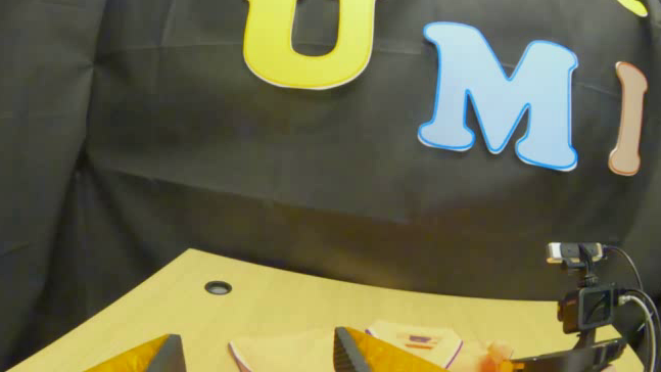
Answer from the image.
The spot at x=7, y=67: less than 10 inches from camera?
nope
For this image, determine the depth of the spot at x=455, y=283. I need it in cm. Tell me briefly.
In camera coordinates, the spot at x=455, y=283 has a depth of 74.1 centimetres.
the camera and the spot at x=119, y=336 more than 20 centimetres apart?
yep
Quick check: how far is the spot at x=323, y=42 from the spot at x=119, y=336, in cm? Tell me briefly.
The spot at x=323, y=42 and the spot at x=119, y=336 sit about 81.6 centimetres from each other.
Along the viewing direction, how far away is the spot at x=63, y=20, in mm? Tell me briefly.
Looking through the camera, the spot at x=63, y=20 is about 619 millimetres away.
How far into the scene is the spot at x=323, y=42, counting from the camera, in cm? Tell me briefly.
Along the camera's viewing axis, the spot at x=323, y=42 is 72.1 centimetres out.
